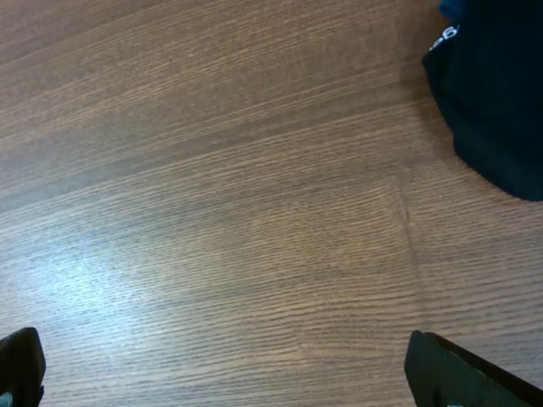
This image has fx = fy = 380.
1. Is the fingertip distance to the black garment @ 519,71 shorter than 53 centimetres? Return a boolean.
true
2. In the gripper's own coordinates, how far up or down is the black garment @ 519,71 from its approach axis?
up: 5.5 centimetres
